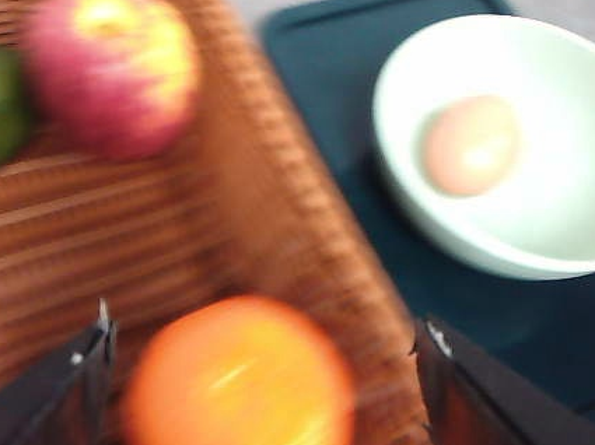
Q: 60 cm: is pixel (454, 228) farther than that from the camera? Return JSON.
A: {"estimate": false}
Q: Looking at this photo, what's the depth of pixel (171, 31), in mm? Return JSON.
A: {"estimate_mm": 266}
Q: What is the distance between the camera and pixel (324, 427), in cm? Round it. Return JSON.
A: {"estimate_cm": 21}
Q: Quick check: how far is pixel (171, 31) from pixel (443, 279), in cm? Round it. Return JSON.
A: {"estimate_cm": 18}
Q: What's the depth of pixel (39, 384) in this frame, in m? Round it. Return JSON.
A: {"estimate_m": 0.10}
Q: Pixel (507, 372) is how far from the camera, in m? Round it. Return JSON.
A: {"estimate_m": 0.11}
